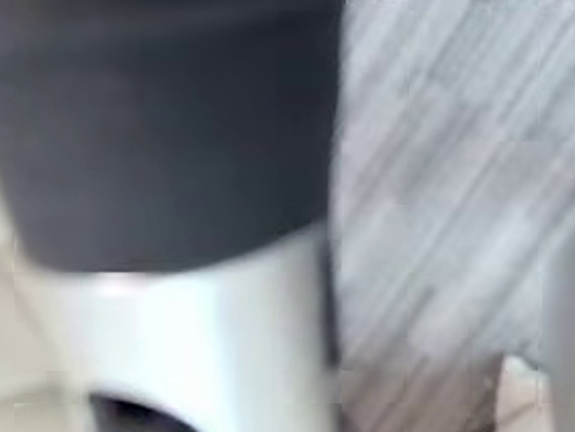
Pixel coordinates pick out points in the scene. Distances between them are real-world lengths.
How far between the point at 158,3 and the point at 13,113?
0.58 inches

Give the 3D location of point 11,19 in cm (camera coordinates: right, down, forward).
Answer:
(-1.9, -1.4, 4.6)

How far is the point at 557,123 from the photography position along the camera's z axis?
497mm

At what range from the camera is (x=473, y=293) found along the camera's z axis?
1.803ft

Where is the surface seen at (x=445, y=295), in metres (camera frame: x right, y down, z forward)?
(0.146, 0.074, 0.567)

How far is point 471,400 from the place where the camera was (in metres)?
0.553

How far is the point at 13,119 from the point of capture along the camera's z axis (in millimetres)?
50

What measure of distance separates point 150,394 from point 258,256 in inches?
0.67

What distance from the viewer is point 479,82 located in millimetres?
540

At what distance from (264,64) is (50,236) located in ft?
0.076

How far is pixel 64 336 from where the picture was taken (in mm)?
62

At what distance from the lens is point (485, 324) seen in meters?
0.543

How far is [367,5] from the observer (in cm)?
61.4

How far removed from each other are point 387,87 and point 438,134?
0.248ft

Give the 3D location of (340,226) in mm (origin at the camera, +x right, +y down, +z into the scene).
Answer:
(55, 10, 637)

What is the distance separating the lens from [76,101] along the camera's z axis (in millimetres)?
48
